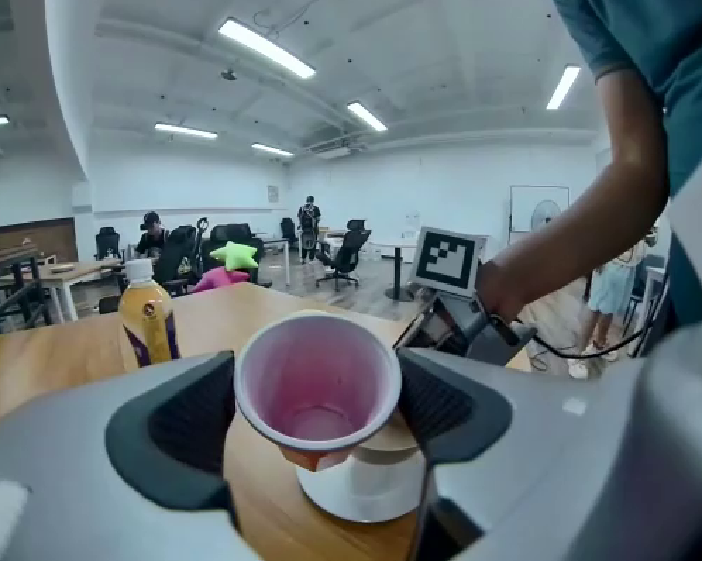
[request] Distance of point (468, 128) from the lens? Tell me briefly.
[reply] About 12.2 ft.
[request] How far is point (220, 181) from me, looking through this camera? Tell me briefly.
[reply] That's 16.1 ft.
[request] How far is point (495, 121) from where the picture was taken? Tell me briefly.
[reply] Estimated at 11.2 ft.
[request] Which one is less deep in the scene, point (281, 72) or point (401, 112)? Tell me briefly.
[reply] Point (281, 72).
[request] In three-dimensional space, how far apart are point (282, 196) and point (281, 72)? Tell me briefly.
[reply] ~15.2 ft
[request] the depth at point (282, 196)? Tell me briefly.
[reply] Somewhere near 22.5 ft.
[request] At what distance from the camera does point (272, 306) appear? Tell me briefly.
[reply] Estimated at 2.2 ft.
